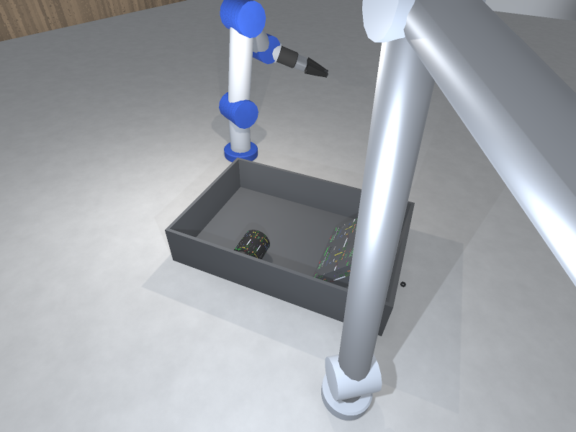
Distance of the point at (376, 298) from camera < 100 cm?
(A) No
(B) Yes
(B) Yes
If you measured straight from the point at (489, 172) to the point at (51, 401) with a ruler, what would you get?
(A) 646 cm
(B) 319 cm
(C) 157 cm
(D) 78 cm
(C) 157 cm
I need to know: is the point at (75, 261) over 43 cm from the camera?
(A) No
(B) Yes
(B) Yes
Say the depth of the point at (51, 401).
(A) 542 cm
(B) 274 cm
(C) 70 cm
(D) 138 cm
(C) 70 cm
